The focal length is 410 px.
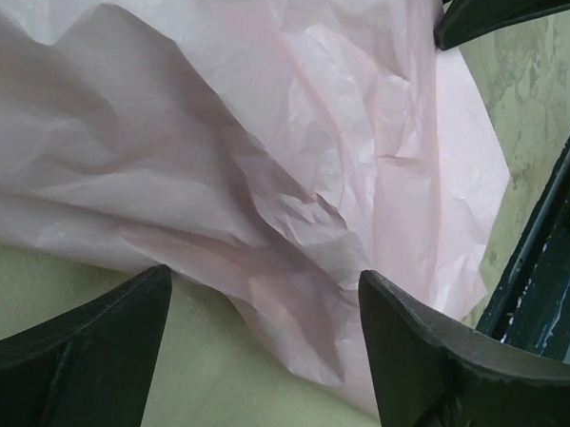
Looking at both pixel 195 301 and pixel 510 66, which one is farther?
pixel 510 66

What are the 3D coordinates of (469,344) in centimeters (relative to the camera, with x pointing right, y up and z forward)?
(3.6, -2.6, 8.1)

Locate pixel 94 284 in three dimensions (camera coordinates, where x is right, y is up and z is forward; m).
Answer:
(-0.083, -0.031, 0.179)

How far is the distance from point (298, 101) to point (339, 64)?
0.028 meters

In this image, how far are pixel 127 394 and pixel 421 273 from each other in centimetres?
14.8

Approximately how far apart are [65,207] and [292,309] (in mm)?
101

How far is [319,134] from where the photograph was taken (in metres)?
0.135

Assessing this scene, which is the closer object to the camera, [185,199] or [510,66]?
[185,199]

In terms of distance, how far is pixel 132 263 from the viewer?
151 millimetres

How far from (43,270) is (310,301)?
112 mm

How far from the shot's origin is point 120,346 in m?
0.101

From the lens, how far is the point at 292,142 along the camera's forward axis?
130 millimetres

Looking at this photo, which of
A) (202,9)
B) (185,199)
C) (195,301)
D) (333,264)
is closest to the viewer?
(202,9)

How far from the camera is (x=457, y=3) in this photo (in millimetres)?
191

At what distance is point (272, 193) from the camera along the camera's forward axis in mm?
138

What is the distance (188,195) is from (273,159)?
0.031 meters

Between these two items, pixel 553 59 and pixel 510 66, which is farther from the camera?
pixel 553 59

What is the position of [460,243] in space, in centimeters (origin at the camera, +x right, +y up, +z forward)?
(9.8, -1.7, 22.9)

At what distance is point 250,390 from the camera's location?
0.228 metres

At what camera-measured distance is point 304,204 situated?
0.142m

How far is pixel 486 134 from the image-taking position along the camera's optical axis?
233 millimetres

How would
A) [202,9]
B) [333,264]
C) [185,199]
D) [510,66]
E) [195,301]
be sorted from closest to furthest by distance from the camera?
[202,9]
[185,199]
[333,264]
[195,301]
[510,66]

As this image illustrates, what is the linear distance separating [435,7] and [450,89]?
0.136 ft
